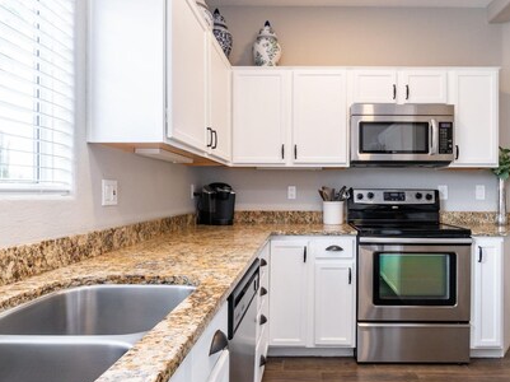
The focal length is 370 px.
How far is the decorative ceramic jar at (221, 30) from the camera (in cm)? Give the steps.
Opposite edges: (212, 12), (230, 55)
True size: about 33.1 cm
Size in the image = sqrt((230 - 212)^2 + (55 - 12)^2) = 47 px
Depth = focal length * true size / size in the image = 370 * 33.1 / 47 = 260.6 cm
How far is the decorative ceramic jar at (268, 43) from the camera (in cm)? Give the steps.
Opposite edges: (267, 20), (266, 66)
True size: about 34.8 cm
Size in the image = sqrt((267 - 266)^2 + (66 - 20)^2) = 46 px
Depth = focal length * true size / size in the image = 370 * 34.8 / 46 = 279.9 cm
